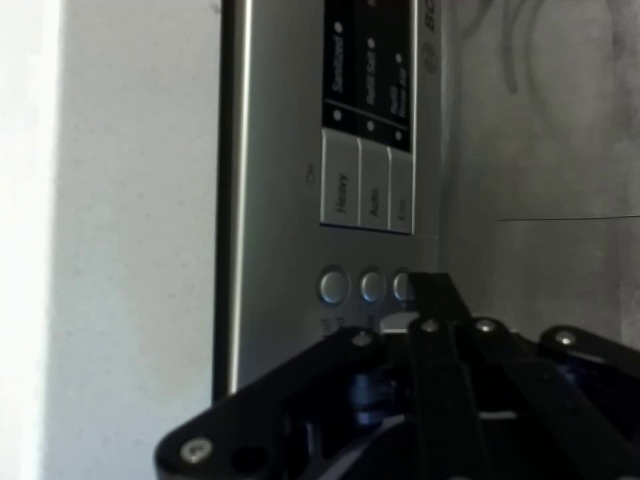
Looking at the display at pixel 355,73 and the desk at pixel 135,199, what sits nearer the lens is the desk.
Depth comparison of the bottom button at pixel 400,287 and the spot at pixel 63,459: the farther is the bottom button at pixel 400,287.
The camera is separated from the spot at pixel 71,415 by 0.098 metres.
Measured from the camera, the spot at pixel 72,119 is 0.099 metres away.
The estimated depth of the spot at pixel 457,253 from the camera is 0.956 metres.
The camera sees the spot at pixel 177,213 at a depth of 0.114 metres.
